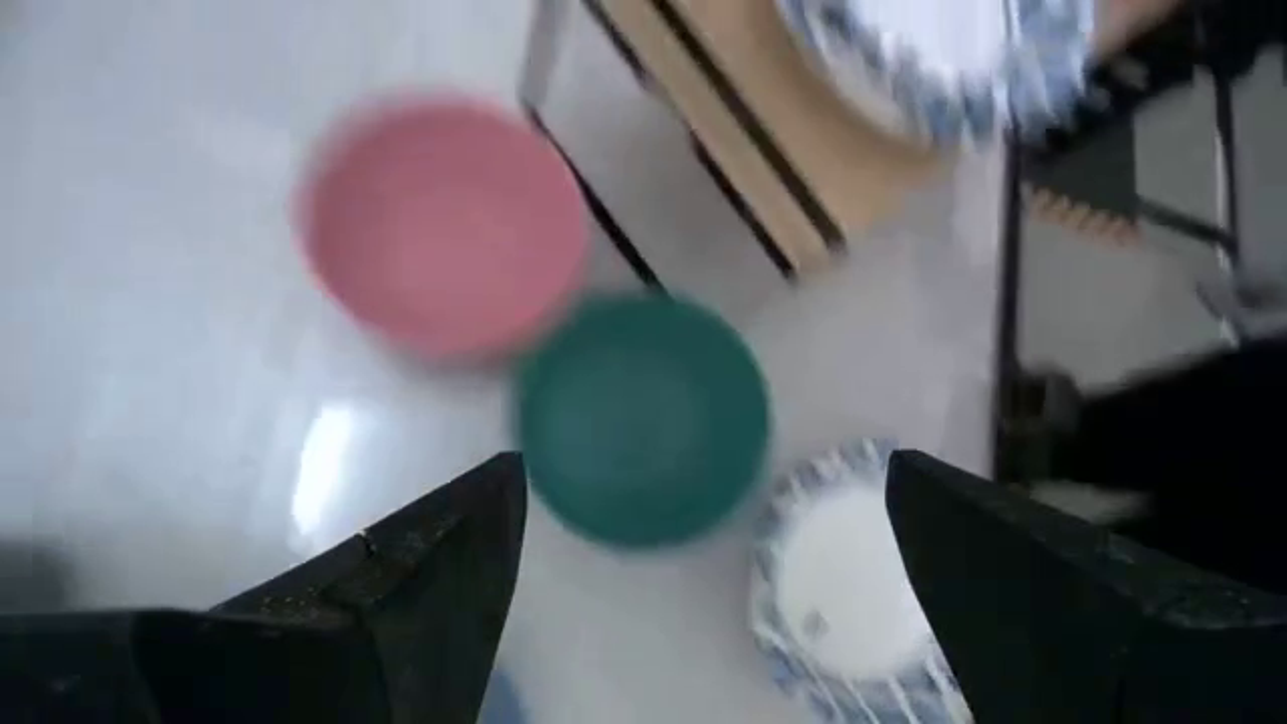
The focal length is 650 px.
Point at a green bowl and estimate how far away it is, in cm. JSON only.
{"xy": [640, 415], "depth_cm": 43.7}
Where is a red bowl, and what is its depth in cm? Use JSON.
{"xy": [445, 230], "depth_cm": 42.0}
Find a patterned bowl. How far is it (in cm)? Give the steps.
Location: (946, 107)
Endpoints: (823, 73), (1082, 73)
Size in the image = 1082 - 823 = 259 px
True size ≈ 11.7 cm
Distance from the camera = focal length · true size / size in the image = 650 · 11.7 / 259 = 29.4 cm
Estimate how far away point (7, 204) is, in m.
0.369
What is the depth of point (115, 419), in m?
0.359
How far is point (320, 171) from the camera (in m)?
0.351
